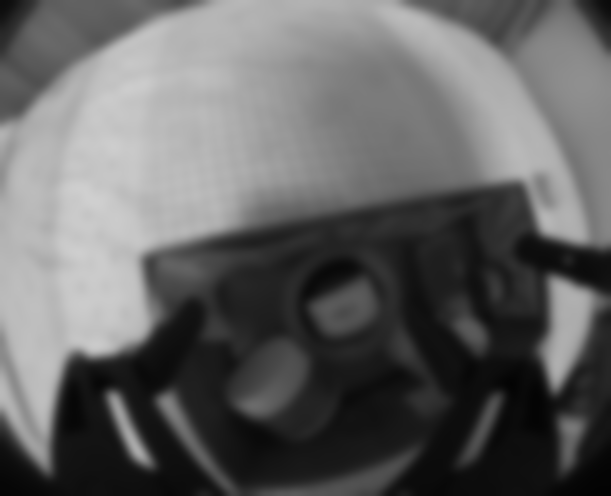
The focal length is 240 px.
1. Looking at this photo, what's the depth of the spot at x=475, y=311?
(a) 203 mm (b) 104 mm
a
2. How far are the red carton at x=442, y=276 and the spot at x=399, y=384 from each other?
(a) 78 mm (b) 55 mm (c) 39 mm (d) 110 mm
d
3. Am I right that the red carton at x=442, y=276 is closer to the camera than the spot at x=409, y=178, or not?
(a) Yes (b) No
a
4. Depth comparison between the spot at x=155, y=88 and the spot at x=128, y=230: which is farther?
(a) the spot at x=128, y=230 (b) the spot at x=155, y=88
b
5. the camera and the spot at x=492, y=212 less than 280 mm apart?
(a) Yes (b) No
a
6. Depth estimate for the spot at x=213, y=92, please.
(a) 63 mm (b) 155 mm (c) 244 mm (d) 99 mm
c
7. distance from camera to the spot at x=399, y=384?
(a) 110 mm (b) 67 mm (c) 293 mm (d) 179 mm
d
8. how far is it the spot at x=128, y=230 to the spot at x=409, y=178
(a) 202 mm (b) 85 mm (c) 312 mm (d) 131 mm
c
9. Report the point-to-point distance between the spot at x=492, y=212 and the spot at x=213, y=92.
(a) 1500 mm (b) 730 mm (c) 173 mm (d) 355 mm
d
